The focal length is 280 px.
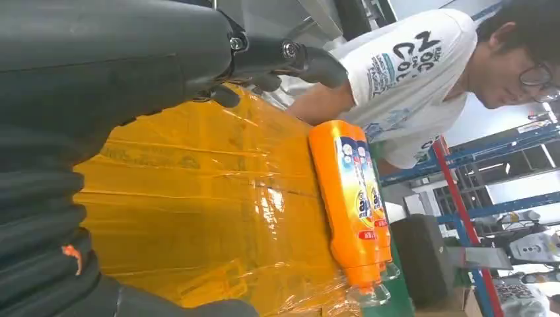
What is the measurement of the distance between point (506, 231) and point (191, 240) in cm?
317.9

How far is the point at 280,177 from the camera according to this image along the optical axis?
0.41 meters

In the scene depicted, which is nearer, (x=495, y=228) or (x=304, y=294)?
(x=304, y=294)

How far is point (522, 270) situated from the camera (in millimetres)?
2494

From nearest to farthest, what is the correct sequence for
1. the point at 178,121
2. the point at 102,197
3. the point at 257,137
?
the point at 102,197, the point at 178,121, the point at 257,137

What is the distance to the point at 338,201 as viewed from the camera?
0.45 meters

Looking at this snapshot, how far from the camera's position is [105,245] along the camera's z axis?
19.6cm

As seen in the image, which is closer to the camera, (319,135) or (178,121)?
(178,121)

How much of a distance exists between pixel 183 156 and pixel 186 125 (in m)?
0.04

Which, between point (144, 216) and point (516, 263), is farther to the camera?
point (516, 263)

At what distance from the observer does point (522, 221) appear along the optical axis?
251.1 centimetres

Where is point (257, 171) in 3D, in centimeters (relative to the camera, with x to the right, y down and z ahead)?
(-3.4, 1.5, 36.9)

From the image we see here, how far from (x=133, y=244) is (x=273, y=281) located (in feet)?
0.55

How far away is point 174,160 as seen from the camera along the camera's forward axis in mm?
266

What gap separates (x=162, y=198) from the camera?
0.797ft

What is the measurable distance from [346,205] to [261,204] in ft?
0.52

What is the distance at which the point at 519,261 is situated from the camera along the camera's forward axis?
8.030ft

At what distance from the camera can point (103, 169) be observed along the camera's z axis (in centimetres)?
21.1

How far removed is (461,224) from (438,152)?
2.080ft

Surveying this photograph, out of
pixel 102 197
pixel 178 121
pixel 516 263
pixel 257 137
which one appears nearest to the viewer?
pixel 102 197

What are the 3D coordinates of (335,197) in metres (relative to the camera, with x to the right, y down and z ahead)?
(0.084, 0.060, 0.458)

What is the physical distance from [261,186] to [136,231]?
171 millimetres

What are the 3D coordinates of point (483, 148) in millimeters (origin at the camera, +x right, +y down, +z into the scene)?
(1550, -93, 2166)
